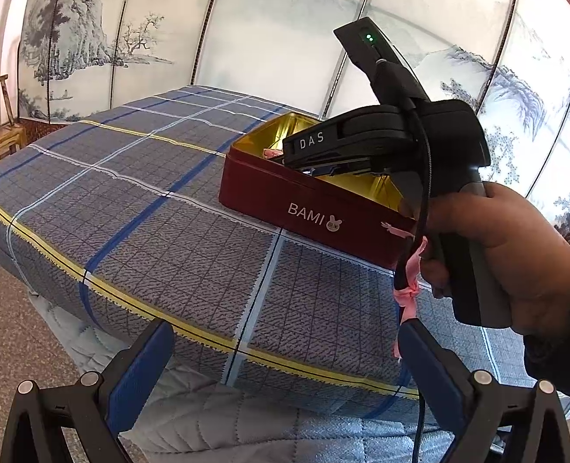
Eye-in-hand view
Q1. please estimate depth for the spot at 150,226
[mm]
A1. 181 millimeters.

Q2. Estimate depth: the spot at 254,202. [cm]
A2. 21.8 centimeters.

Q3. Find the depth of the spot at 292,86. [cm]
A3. 81.3 centimeters.

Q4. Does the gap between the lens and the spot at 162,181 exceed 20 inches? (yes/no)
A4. No.

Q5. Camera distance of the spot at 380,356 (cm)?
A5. 14.6 centimeters.

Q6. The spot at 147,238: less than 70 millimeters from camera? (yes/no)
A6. No.

